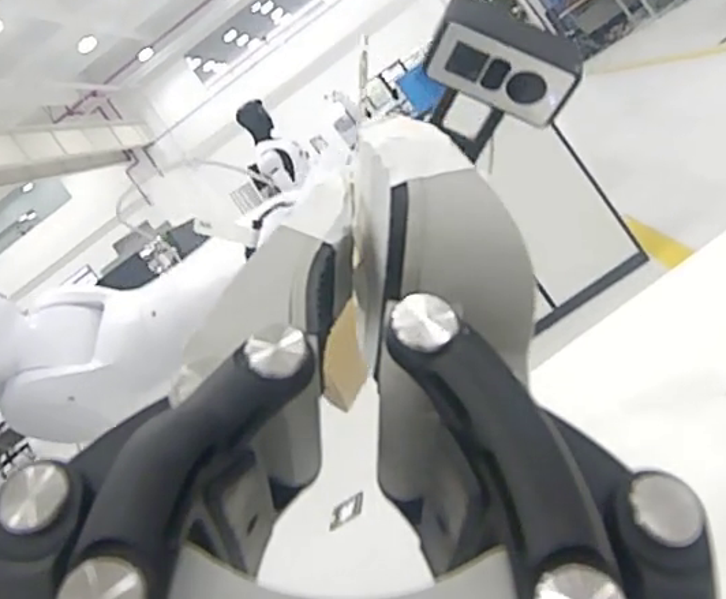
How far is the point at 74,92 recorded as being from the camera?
5.73 metres

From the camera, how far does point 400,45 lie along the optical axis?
546.8 cm

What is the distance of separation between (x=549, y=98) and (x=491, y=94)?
25 mm

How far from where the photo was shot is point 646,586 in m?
0.07

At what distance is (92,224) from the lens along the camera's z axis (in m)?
5.67

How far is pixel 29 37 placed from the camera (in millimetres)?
4954

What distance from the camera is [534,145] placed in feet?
7.17

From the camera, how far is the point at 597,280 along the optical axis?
2.29 meters

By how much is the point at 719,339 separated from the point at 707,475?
0.460 feet

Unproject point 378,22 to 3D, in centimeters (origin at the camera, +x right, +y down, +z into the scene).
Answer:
(18.5, -239.1, 535.9)

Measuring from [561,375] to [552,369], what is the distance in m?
0.02

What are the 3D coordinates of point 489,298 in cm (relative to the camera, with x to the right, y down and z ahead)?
(2.0, -0.1, 10.2)

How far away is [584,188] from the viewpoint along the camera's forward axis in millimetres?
2207

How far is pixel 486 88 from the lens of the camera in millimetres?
290

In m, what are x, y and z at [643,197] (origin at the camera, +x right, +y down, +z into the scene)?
(1.180, -0.429, 2.745)

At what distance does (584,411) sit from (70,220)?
583.2 cm
